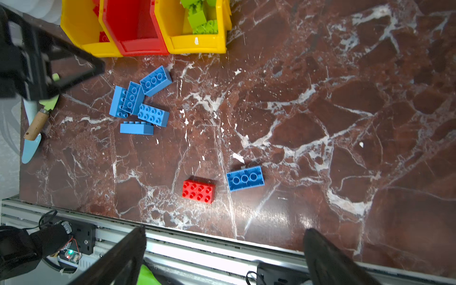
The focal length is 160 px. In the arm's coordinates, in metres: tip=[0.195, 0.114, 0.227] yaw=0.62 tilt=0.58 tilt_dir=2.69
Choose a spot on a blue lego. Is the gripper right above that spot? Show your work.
Blue lego: pixel (155, 116)
Spot straight below the gripper: (254, 177)
Error right in the picture ≈ -0.206 m
Error up in the picture ≈ 0.115 m
Picture right, in the arm's axes = (cos(yaw), sin(yaw)) = (cos(0.62), sin(0.62)) = (0.814, 0.581)
Picture up, in the arm's axes = (-sin(yaw), cos(yaw)) = (-0.581, 0.814)
Move = error right · picture right + error up · picture up = -0.206 · (0.814, 0.581) + 0.115 · (-0.581, 0.814) = (-0.234, -0.026) m
New position = tip + move = (0.195, 0.114) + (-0.234, -0.026) = (-0.039, 0.088) m
Length of the move = √((-0.234)² + (-0.026)²) = 0.235 m
Lined up (within 0.02 m)? 0.235 ≥ 0.02, so no
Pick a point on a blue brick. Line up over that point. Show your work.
Blue brick: pixel (246, 178)
Spot straight below the gripper: (254, 177)
Error right in the picture ≈ -0.015 m
Error up in the picture ≈ -0.003 m
Picture right, in the arm's axes = (cos(yaw), sin(yaw)) = (cos(0.62), sin(0.62)) = (0.814, 0.581)
Picture up, in the arm's axes = (-sin(yaw), cos(yaw)) = (-0.581, 0.814)
Move = error right · picture right + error up · picture up = -0.015 · (0.814, 0.581) + (-0.003) · (-0.581, 0.814) = (-0.010, -0.011) m
New position = tip + move = (0.195, 0.114) + (-0.010, -0.011) = (0.185, 0.103) m
Length of the move = √((-0.010)² + (-0.011)²) = 0.015 m
Already lined up (within 0.02 m)? 0.015 < 0.02, so yes
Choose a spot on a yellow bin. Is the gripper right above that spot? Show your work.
Yellow bin: pixel (182, 43)
Spot straight below the gripper: (254, 177)
Error right in the picture ≈ -0.128 m
Error up in the picture ≈ 0.237 m
Picture right, in the arm's axes = (cos(yaw), sin(yaw)) = (cos(0.62), sin(0.62)) = (0.814, 0.581)
Picture up, in the arm's axes = (-sin(yaw), cos(yaw)) = (-0.581, 0.814)
Move = error right · picture right + error up · picture up = -0.128 · (0.814, 0.581) + 0.237 · (-0.581, 0.814) = (-0.242, 0.119) m
New position = tip + move = (0.195, 0.114) + (-0.242, 0.119) = (-0.047, 0.233) m
Length of the move = √((-0.242)² + 0.119²) = 0.270 m
Lined up (within 0.02 m)? 0.270 ≥ 0.02, so no
